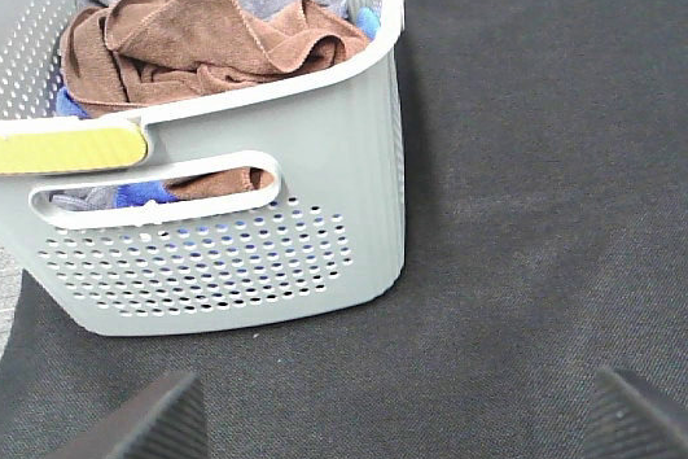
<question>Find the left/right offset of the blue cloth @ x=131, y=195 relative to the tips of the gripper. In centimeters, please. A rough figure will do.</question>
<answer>16 centimeters to the left</answer>
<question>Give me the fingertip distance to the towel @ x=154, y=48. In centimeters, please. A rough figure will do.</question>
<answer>Roughly 42 centimeters</answer>
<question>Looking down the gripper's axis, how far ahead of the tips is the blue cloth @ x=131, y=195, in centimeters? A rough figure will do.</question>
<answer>Roughly 29 centimeters</answer>
